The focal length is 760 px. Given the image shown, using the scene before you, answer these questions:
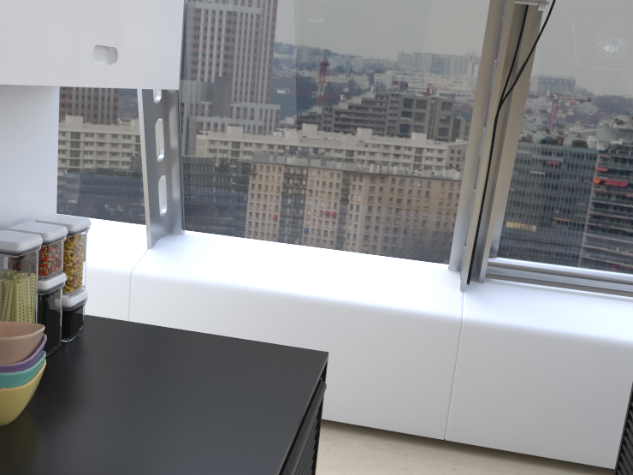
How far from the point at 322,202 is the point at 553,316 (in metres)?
1.21

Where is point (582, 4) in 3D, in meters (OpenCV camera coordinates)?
(1.08, -0.95, 3.19)

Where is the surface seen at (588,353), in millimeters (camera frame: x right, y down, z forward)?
(1157, 496, 3277)

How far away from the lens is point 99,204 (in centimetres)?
404

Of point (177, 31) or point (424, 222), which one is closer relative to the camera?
point (177, 31)

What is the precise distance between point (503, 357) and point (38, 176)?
7.09 feet

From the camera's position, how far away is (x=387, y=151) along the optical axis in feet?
11.9

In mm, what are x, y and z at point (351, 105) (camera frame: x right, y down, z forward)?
(159, -610, 3548)

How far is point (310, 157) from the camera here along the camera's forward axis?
12.1ft

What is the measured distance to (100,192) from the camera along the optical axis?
401cm

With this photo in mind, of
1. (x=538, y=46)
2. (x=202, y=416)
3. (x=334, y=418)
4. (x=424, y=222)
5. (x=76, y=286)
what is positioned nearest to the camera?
(x=202, y=416)

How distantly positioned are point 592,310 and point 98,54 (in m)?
2.62

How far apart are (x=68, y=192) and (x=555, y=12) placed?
2565mm

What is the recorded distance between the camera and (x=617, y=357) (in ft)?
10.7

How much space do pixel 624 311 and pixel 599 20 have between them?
1.26 m

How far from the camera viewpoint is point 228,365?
6.26 ft

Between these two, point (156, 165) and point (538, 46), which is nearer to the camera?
point (538, 46)

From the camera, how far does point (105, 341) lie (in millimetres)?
1974

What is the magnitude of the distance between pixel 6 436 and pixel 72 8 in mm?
817

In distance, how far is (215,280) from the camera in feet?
11.5

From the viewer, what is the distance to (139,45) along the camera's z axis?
1.72 m

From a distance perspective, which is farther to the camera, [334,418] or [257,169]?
[257,169]

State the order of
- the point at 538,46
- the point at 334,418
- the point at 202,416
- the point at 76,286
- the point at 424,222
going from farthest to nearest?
1. the point at 424,222
2. the point at 334,418
3. the point at 538,46
4. the point at 76,286
5. the point at 202,416
